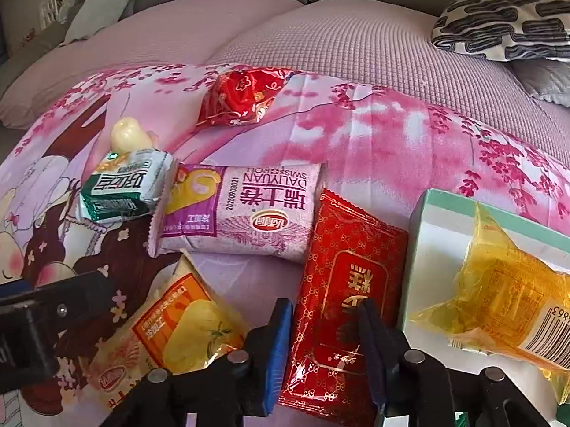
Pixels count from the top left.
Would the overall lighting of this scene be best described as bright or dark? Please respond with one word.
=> Bright
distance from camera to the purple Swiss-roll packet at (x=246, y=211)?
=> 13.4 cm
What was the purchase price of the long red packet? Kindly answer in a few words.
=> The photo cannot show that.
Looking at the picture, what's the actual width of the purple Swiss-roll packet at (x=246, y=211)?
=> 4.7 cm
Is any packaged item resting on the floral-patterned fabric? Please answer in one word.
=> Yes
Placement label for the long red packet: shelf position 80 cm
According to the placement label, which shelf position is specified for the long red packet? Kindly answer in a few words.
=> Shelf position 80 cm.
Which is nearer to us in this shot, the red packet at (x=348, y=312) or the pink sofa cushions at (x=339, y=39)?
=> the red packet
